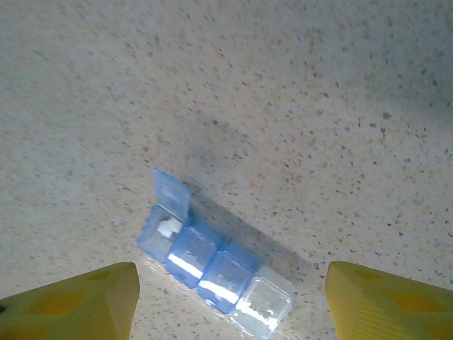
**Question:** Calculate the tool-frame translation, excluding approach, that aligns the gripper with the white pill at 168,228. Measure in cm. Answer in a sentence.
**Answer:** In the gripper's own frame, pointing the fingers straight at the white pill at 168,228 calls for a shift of 4.3 centimetres to the left and 4.9 centimetres down.

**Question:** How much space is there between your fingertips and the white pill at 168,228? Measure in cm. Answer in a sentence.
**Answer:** From the fingertips, the distance to the white pill at 168,228 comes to 11.1 centimetres.

